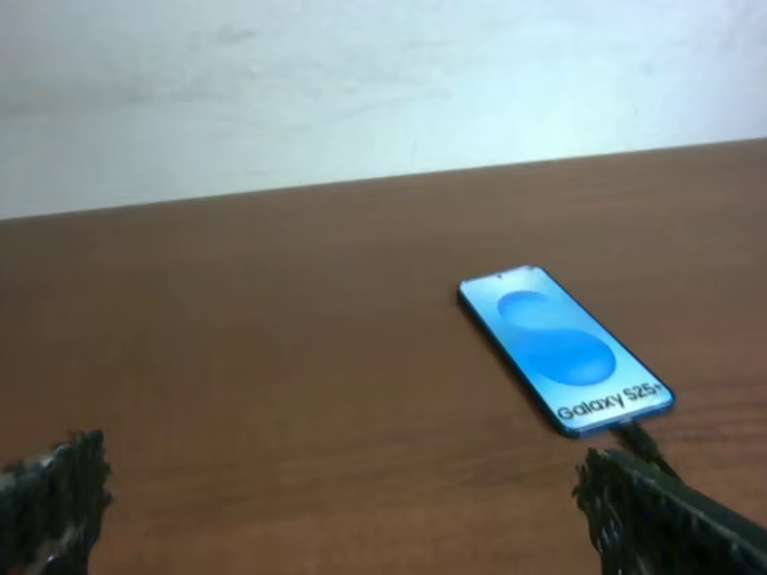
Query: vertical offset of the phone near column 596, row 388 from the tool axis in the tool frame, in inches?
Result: The gripper should go 4.8 inches down.
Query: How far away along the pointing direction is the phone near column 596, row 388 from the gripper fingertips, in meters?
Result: Something like 0.188 meters.
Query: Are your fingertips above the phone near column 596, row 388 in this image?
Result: No.
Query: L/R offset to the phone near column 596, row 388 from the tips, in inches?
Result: Just about 5.9 inches to the right.
